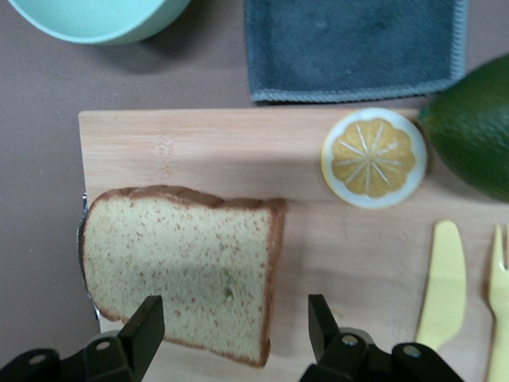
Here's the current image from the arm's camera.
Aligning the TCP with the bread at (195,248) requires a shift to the left.
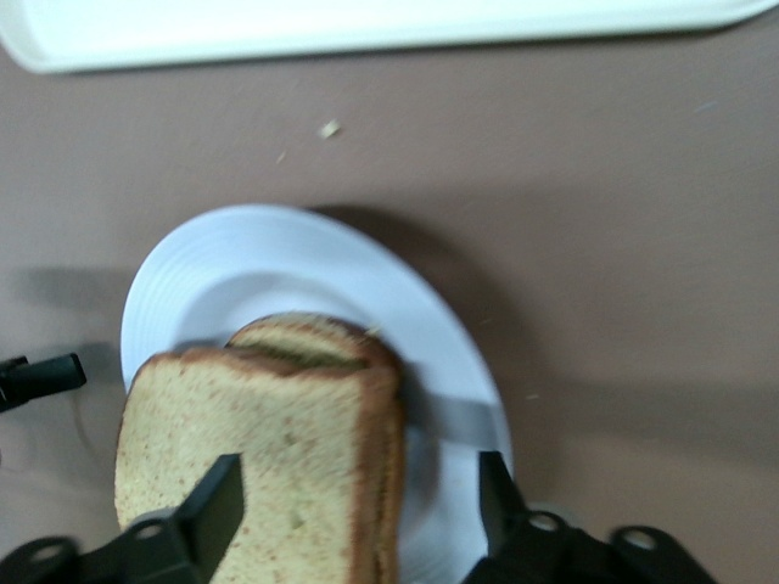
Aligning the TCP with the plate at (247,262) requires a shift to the left.
